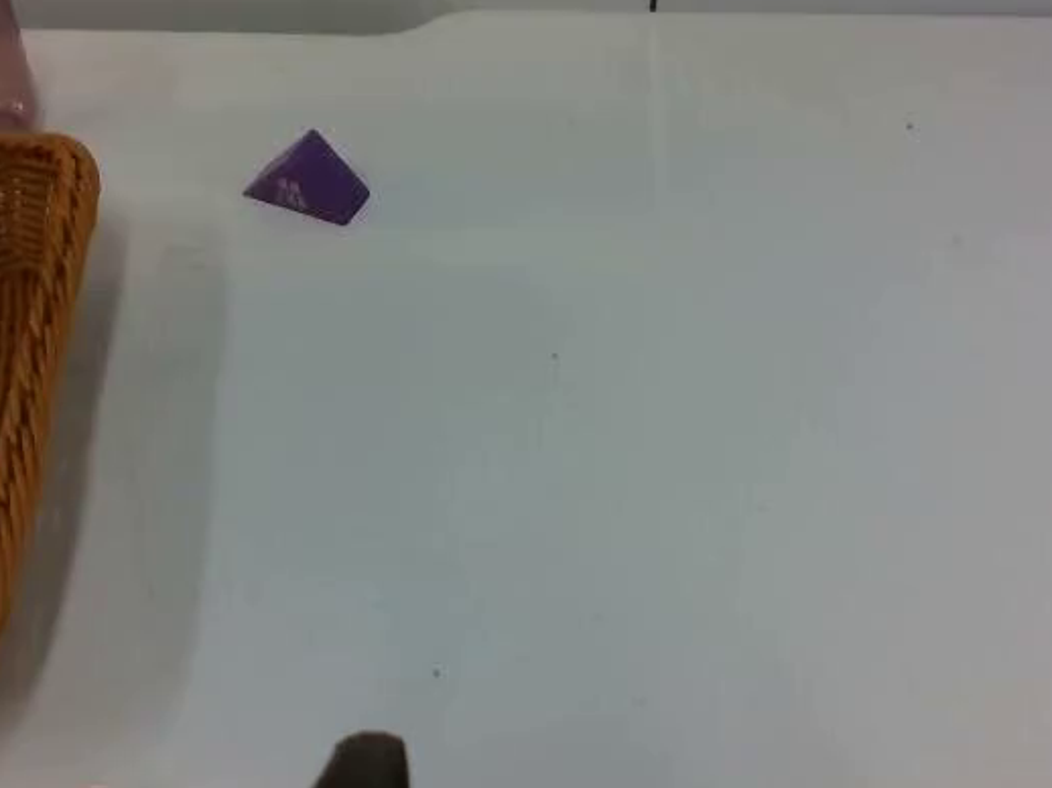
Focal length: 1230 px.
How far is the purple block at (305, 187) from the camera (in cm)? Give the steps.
Real span ≈ 4.5 cm
Opposite edges: (276, 158), (342, 224)
Span in the image = √((342 - 276)² + (224 - 158)²) = 93 px
Depth = focal length · real span / span in the image = 1230 · 4.5 / 93 = 59.5 cm
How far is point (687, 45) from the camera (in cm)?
70.2
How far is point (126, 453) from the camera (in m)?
0.513
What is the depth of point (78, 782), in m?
0.419
